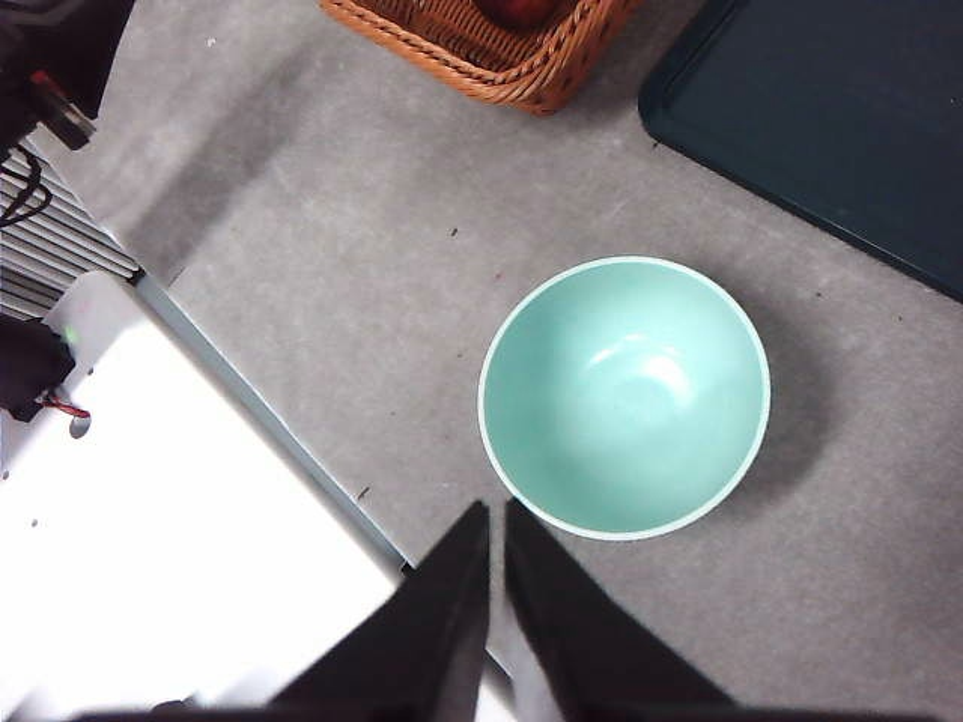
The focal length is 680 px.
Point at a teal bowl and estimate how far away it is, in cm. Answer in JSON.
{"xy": [623, 390], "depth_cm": 33.0}
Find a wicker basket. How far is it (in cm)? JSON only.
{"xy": [530, 71], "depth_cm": 33.3}
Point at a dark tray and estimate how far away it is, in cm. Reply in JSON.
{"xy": [823, 104], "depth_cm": 33.6}
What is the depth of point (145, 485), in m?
0.425
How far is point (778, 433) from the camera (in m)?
0.305
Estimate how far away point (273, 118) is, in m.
0.484
